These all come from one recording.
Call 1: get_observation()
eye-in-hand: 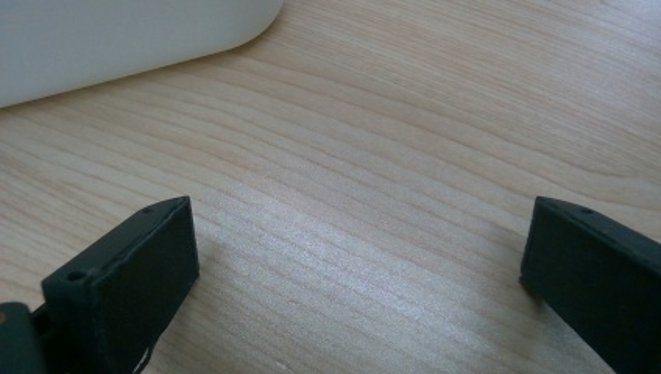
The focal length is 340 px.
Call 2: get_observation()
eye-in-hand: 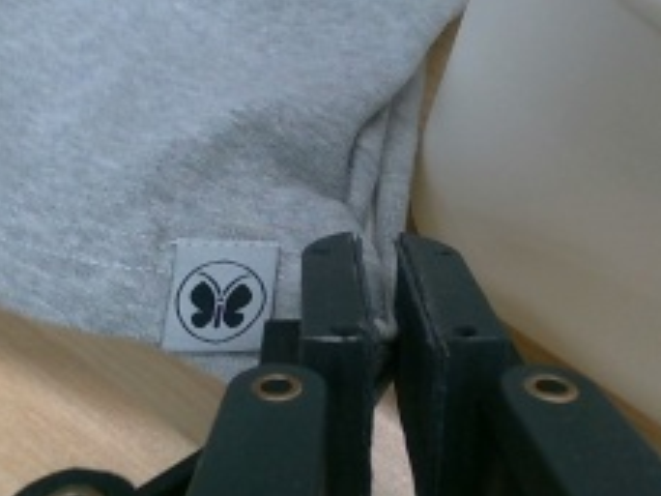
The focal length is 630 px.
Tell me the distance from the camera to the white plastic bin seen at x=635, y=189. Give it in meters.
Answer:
About 0.115 metres
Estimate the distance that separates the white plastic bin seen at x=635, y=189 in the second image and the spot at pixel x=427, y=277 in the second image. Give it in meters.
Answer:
About 0.051 metres
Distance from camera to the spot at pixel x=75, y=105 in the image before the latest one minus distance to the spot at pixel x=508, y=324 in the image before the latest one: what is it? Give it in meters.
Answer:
About 0.032 metres
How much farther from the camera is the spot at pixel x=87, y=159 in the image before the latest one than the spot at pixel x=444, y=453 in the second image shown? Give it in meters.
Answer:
0.039 metres
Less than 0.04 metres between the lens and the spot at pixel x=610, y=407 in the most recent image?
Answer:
No
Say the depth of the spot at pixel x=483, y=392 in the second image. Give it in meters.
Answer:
About 0.076 metres
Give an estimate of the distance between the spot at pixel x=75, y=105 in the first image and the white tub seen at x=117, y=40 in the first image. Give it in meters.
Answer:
About 0.035 metres
